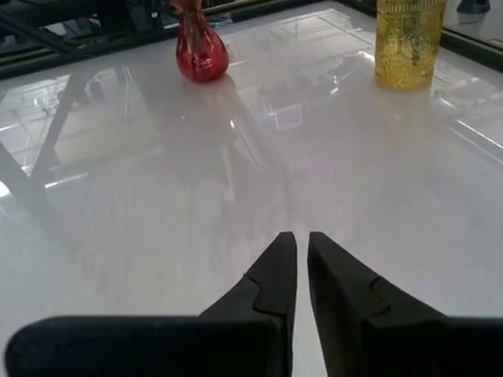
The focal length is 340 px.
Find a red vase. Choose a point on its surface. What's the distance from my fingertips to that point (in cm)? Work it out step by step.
Where the fingertips would meet: pixel (303, 247), depth ≈ 10.9 cm
Red vase: pixel (201, 56), depth ≈ 42.7 cm
Ahead = object depth − fingertip depth = 42.7 − 10.9 = 31.8 cm
Right of the fingertips ≈ -9.8 cm
Down from the fingertips ≈ -18.8 cm
Total distance = √(ahead² + right² + down²) = √(31.8² + (-9.8)² + (-18.8)²) = 38.2 cm
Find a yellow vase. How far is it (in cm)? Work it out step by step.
Position in the image: (409, 17)
Edge pixels: (377, 42), (438, 45)
Size in the image = √((438 − 377)² + (45 − 42)²) = 61 px
True size ≈ 6.0 cm
Depth = focal length × true size / size in the image = 340 × 6.0 / 61 = 33.4 cm
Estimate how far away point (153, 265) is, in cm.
23.4
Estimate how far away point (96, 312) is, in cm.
21.2
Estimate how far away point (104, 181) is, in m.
0.317
